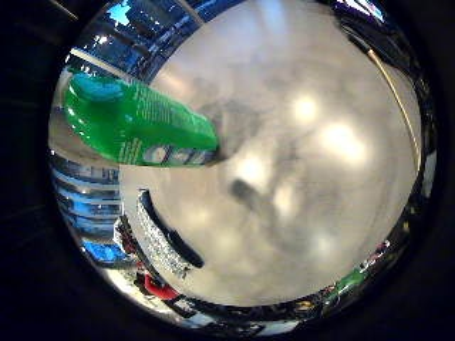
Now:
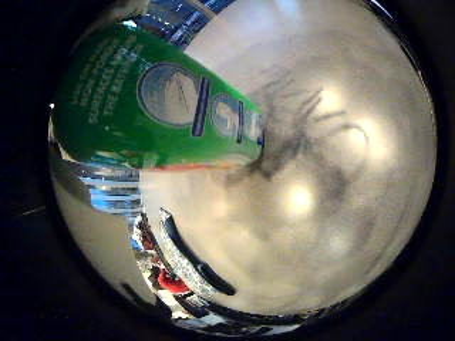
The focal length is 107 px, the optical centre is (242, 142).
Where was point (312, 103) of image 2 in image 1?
[240, 87]
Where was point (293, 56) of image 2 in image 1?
[238, 63]
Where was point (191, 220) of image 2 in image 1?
[164, 184]
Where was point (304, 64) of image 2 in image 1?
[242, 67]
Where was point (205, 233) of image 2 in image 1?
[174, 191]
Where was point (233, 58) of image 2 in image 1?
[205, 65]
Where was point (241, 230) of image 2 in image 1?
[199, 173]
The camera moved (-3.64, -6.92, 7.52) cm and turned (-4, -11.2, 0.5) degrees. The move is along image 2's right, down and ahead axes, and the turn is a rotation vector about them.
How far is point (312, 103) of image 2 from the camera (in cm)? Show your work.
Match in image 1: (240, 87)
Lens distortion: too large to triangulate
Estimated depth ≈ 8.6 cm
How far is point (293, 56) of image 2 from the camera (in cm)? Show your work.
Match in image 1: (238, 63)
Lens distortion: too large to triangulate
Estimated depth ≈ 9.8 cm
